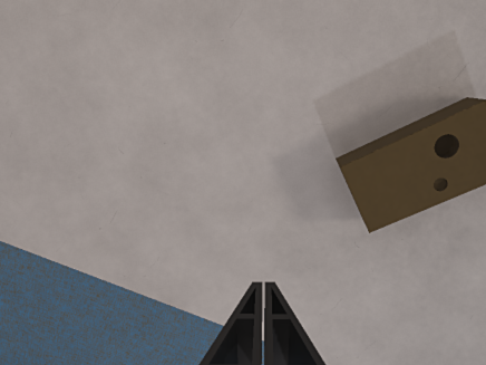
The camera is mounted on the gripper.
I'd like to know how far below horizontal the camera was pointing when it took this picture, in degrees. 74°
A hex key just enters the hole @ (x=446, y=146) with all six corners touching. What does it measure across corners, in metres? 0.02 m
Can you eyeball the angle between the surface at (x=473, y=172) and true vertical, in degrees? 90°
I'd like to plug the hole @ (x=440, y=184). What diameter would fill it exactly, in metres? 0.01 m
